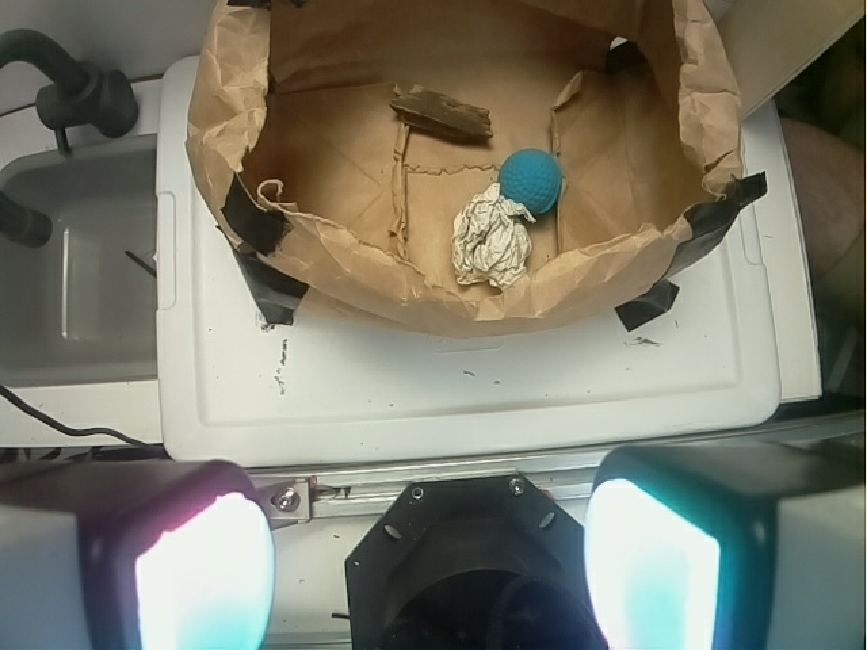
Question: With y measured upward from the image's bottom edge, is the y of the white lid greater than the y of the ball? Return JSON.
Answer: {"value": "no"}

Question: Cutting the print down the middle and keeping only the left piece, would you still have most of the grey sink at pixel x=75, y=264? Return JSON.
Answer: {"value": "yes"}

